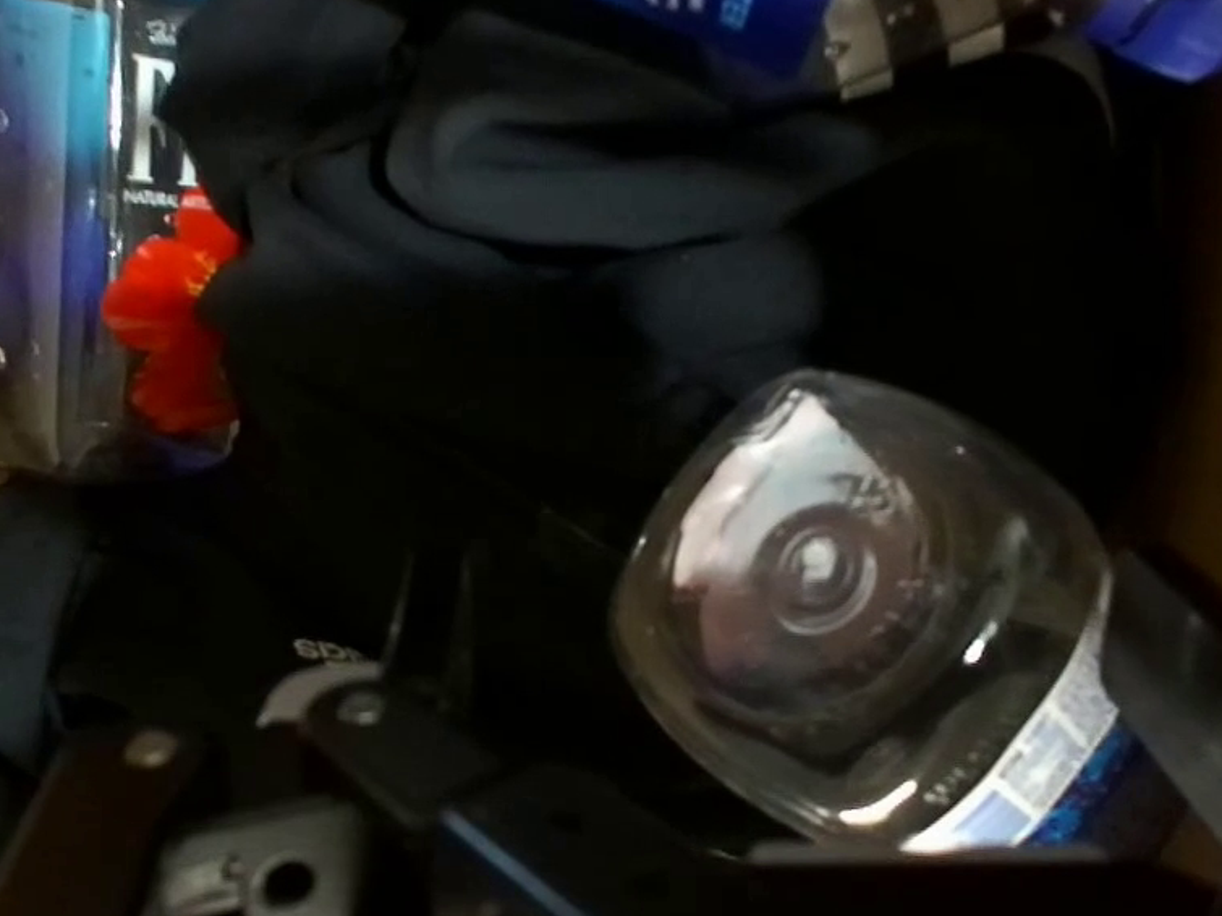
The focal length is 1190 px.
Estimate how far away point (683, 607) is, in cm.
18.9
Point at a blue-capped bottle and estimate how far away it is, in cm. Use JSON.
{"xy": [94, 241], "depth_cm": 28.5}
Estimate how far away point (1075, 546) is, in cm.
16.7
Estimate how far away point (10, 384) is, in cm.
29.4
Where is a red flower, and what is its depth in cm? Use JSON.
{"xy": [182, 395], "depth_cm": 30.0}
